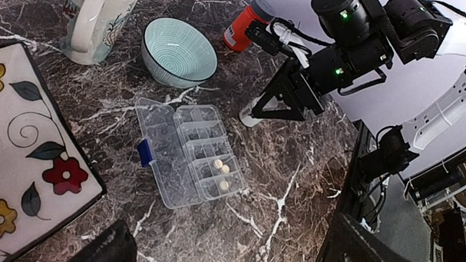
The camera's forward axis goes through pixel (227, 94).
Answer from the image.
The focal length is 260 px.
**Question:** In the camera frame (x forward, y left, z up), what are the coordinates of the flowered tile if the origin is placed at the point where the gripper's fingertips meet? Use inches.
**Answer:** (4.1, 6.9, -1.1)

